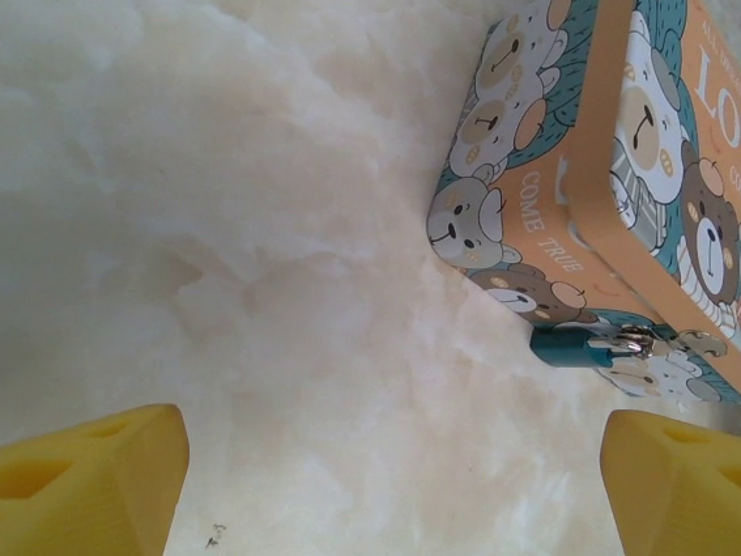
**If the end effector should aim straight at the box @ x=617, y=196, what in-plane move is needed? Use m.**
0.058 meters right and 0.025 meters up should do it.

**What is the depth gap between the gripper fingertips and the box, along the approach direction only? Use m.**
Still 0.057 meters.

